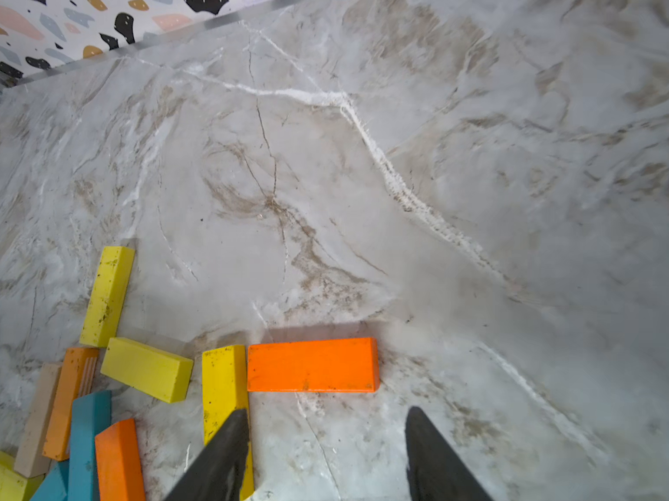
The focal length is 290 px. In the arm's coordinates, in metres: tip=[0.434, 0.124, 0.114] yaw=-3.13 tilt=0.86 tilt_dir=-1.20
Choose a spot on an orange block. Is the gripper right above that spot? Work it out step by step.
Orange block: pixel (312, 364)
Spot straight below the gripper: (386, 396)
Gap right in the image: about -0.043 m
Gap up in the image: about 0.017 m
Image right, in the arm's axes = (cos(yaw), sin(yaw)) = (cos(-3.13), sin(-3.13)) = (-1.000, -0.012)
Image up, in the arm's axes = (-sin(yaw), cos(yaw)) = (0.012, -1.000)
Move = gap right * image right + gap up * image up = -0.043 * (-1.000, -0.012) + 0.017 * (0.012, -1.000) = (0.043, -0.016) m
Goal = tip + move = (0.434, 0.124) + (0.043, -0.016) = (0.477, 0.108) m
Distance to move = sqrt(0.043^2 + (-0.016)^2) = 0.046 m
Lined up (within 0.02 m)? 0.046 >= 0.02, so no
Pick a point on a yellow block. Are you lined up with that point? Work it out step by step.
Yellow block: pixel (224, 383)
Spot straight below the gripper: (386, 396)
Gap right in the image: about -0.111 m
Gap up in the image: about 0.005 m
Image right, in the arm's axes = (cos(yaw), sin(yaw)) = (cos(-3.13), sin(-3.13)) = (-1.000, -0.012)
Image up, in the arm's axes = (-sin(yaw), cos(yaw)) = (0.012, -1.000)
Move = gap right * image right + gap up * image up = -0.111 * (-1.000, -0.012) + 0.005 * (0.012, -1.000) = (0.111, -0.004) m
Goal = tip + move = (0.434, 0.124) + (0.111, -0.004) = (0.545, 0.120) m
Distance to move = sqrt(0.111^2 + (-0.004)^2) = 0.111 m
Lined up (within 0.02 m)? 0.111 >= 0.02, so no
